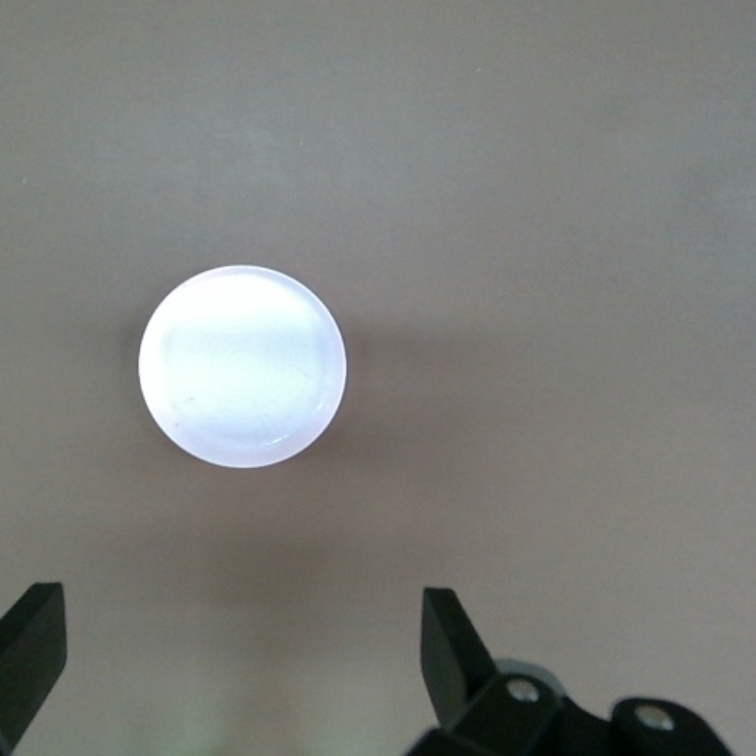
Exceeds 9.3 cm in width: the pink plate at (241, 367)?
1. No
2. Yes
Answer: 2
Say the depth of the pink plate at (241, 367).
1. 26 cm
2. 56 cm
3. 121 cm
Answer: 2
